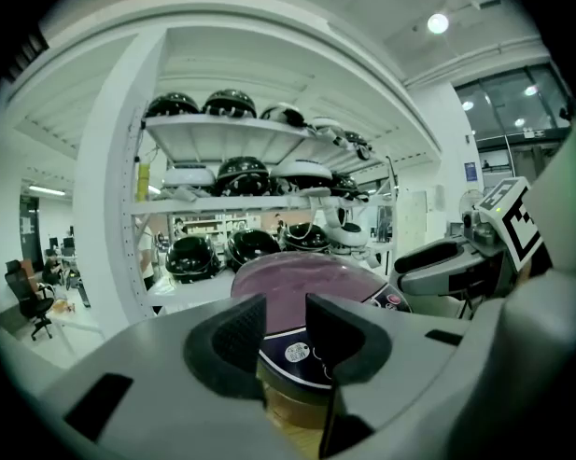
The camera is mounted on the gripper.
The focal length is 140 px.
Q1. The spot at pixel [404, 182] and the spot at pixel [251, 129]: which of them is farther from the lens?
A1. The spot at pixel [404, 182]

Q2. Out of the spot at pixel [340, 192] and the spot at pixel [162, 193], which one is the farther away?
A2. The spot at pixel [340, 192]

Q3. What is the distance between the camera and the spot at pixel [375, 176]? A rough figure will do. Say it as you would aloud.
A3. Four thousand three hundred thirteen millimetres

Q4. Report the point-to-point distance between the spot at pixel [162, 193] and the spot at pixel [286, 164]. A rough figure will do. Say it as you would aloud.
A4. Six hundred sixty-three millimetres

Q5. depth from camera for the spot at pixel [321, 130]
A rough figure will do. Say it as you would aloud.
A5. Seven hundred seventy-three millimetres

